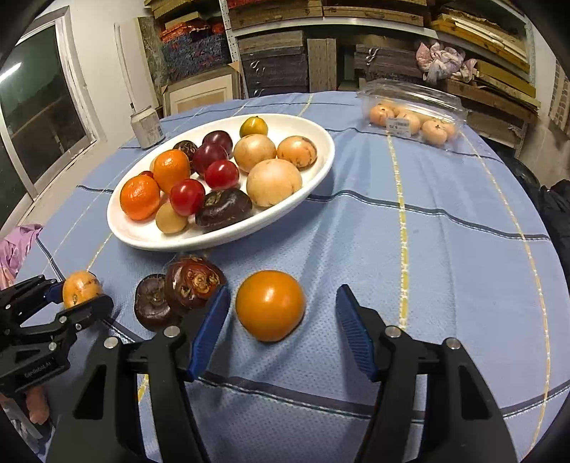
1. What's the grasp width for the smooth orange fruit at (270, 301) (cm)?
~3.6 centimetres
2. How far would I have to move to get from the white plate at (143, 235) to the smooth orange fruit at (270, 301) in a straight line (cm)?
~14.8 centimetres
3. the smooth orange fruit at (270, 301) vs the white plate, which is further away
the white plate
